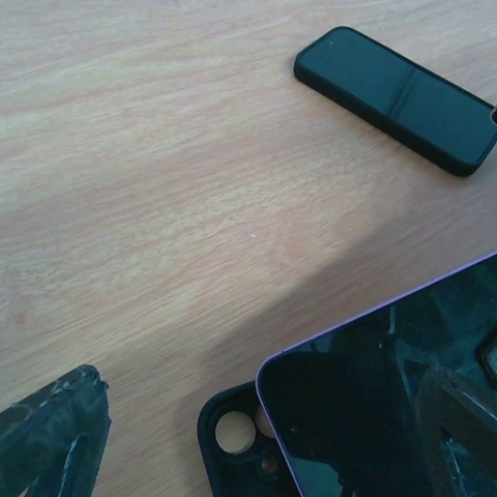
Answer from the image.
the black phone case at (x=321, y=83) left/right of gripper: Right.
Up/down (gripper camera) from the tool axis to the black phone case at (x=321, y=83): Up.
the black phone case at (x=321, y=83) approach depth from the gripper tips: 9.7 inches.
